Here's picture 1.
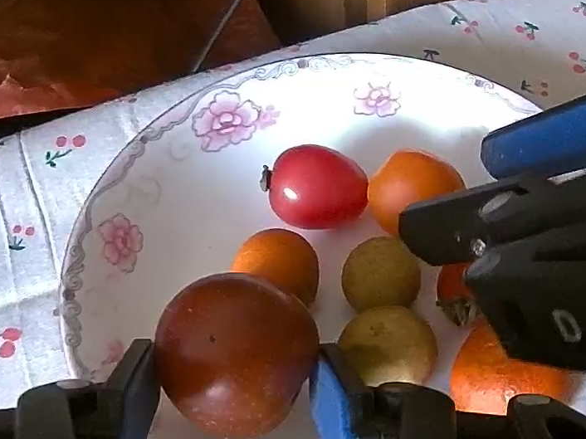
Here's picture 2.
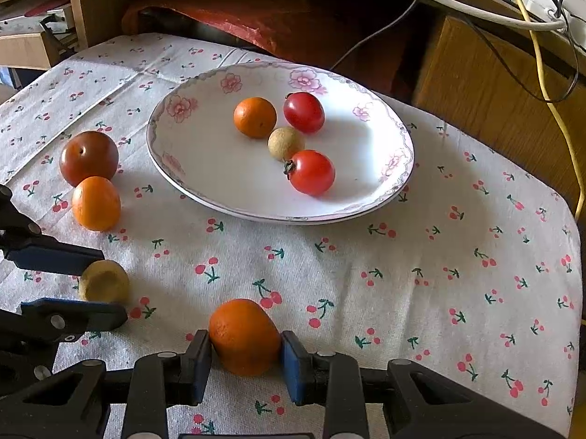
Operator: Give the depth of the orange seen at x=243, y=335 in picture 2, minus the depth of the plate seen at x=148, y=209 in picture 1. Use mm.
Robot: -83 mm
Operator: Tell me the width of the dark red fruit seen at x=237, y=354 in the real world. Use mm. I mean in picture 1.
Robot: 37 mm
